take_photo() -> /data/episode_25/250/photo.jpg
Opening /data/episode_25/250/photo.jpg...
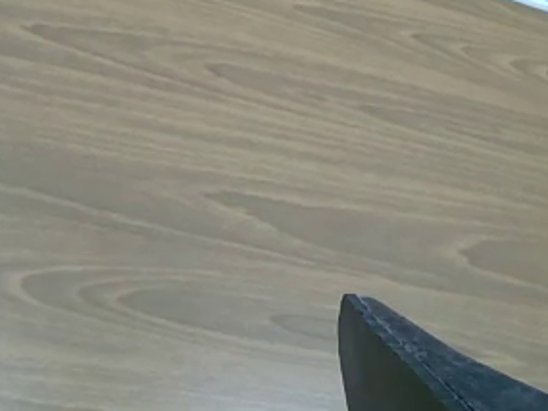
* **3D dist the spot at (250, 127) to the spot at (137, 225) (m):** 0.110
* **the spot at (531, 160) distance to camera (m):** 0.602
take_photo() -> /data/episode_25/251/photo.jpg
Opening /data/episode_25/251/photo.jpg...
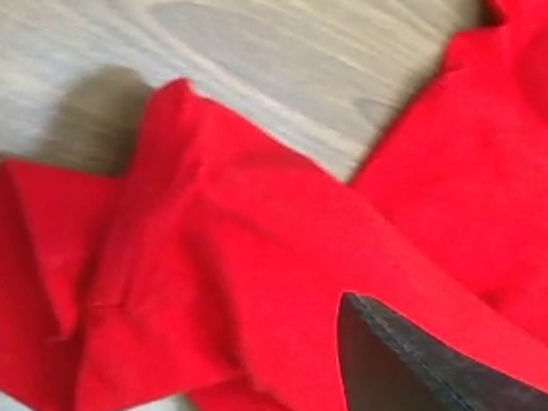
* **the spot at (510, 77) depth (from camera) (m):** 0.344
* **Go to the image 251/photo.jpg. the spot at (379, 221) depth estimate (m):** 0.269
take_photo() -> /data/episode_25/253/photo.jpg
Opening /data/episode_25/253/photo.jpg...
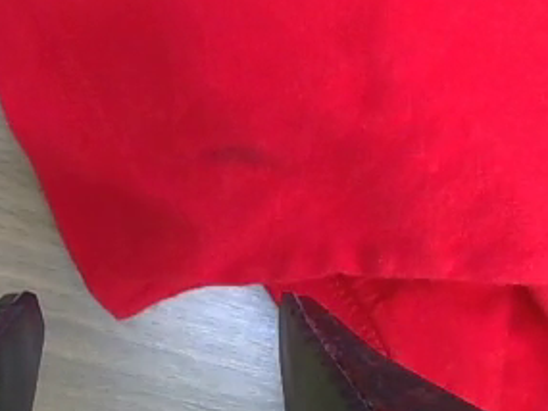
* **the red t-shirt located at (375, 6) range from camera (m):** 0.173
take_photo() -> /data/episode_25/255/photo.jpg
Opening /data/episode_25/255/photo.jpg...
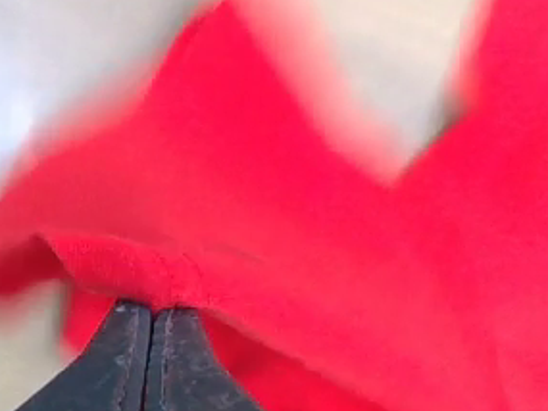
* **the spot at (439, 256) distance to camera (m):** 0.355
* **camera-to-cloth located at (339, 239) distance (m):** 0.333
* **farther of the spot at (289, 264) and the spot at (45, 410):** spot at (289, 264)
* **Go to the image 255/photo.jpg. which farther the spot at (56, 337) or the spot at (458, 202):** spot at (458, 202)
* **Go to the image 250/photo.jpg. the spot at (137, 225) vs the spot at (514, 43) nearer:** spot at (137, 225)
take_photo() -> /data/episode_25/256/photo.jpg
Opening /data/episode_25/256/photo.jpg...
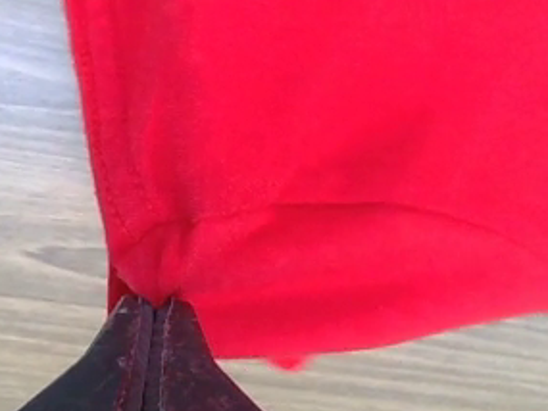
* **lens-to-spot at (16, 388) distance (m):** 0.341
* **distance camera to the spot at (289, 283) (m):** 0.266
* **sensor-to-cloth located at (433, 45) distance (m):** 0.259
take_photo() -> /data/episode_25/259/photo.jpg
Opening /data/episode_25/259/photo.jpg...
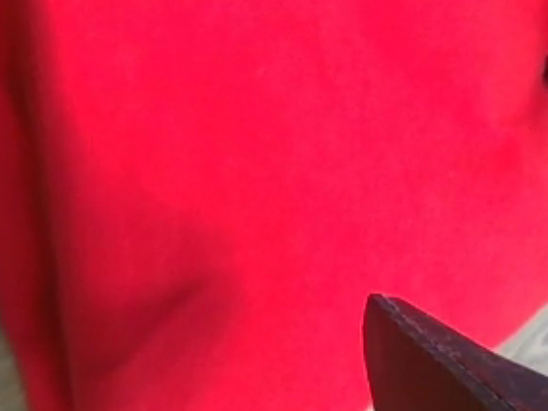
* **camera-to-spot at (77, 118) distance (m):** 0.139
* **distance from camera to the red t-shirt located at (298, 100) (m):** 0.181
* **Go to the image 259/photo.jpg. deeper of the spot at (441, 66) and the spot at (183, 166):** spot at (441, 66)
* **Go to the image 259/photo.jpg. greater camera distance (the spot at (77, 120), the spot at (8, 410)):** spot at (8, 410)
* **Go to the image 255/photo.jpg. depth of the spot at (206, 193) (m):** 0.313
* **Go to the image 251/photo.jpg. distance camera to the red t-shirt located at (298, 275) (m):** 0.253
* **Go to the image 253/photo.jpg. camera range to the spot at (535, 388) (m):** 0.207
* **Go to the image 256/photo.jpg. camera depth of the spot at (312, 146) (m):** 0.259
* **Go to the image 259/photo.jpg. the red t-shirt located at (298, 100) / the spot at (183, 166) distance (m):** 0.037
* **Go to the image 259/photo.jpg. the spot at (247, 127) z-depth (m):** 0.171
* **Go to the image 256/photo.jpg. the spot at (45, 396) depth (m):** 0.089
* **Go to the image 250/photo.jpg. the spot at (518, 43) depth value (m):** 0.644
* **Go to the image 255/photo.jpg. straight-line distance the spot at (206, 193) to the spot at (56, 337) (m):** 0.085
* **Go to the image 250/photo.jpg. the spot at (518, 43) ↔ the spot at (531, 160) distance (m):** 0.107
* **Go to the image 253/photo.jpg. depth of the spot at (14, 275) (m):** 0.179
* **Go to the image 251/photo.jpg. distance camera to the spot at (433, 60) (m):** 0.326
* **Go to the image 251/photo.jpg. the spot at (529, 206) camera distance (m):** 0.356
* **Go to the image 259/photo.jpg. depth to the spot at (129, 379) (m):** 0.161
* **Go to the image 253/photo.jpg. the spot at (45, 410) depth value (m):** 0.192
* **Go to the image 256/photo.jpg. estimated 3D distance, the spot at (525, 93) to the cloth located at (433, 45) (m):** 0.039
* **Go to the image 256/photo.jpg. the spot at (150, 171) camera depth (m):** 0.241
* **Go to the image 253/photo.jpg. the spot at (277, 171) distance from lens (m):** 0.181
